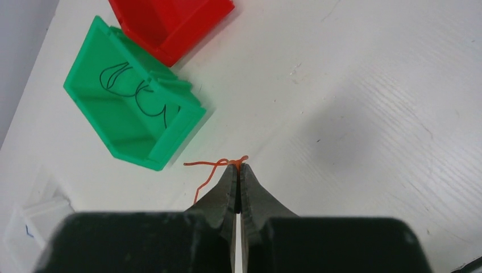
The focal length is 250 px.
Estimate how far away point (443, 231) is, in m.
0.244
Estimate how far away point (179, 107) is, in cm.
36.4
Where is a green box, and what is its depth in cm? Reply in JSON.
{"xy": [139, 105], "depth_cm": 39.6}
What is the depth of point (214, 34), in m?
0.332
